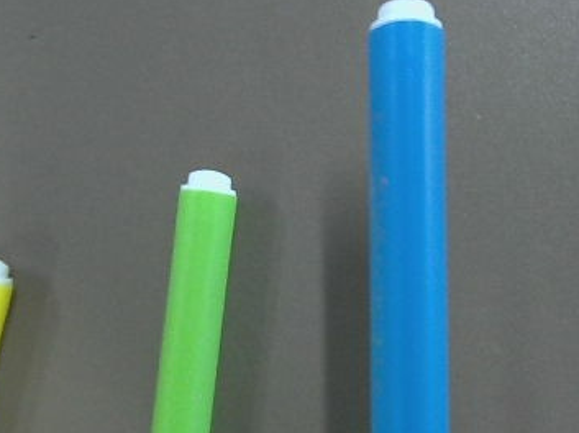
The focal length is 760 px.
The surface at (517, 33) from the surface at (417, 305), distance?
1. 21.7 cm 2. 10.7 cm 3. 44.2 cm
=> 2
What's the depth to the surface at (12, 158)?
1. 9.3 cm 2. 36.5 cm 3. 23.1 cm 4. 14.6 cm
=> 3
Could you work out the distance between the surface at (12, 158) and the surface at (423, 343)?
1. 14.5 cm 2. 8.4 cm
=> 1
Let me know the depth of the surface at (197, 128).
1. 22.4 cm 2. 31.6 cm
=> 1
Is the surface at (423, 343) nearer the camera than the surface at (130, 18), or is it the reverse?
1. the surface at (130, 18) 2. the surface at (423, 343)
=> 2
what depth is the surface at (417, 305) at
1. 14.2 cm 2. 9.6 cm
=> 1
